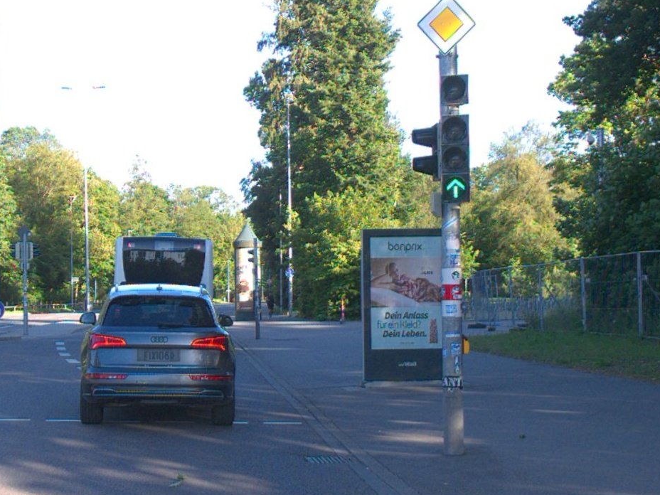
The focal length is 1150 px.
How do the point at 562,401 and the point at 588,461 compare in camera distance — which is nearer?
the point at 588,461

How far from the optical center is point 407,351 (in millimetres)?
18601

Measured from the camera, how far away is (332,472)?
414 inches

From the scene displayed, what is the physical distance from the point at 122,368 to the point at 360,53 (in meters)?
64.9

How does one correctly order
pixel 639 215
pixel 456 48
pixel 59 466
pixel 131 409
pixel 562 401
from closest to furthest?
pixel 59 466 → pixel 456 48 → pixel 131 409 → pixel 562 401 → pixel 639 215

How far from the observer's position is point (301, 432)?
13.4 metres

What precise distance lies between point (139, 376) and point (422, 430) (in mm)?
3258

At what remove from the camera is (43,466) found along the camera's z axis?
10127mm

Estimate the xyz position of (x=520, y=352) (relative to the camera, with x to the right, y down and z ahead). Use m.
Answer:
(3.95, 2.10, 24.52)

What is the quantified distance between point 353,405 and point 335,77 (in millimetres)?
61295

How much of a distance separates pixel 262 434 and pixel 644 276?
15.3 metres

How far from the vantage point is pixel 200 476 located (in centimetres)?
985

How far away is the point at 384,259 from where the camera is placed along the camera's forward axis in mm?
18606

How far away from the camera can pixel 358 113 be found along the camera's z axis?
75240 millimetres

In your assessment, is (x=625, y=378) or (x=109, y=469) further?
(x=625, y=378)

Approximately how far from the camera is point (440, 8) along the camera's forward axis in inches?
451

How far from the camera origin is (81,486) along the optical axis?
9123mm

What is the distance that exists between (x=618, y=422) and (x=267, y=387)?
7657 millimetres

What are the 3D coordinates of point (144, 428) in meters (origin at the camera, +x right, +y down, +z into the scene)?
(-2.17, 2.03, 13.28)

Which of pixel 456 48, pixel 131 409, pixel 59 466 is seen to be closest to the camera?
pixel 59 466

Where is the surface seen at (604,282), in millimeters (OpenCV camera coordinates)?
(6972, 879, 30374)

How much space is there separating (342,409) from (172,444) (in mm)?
4035

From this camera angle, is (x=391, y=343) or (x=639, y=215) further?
(x=639, y=215)
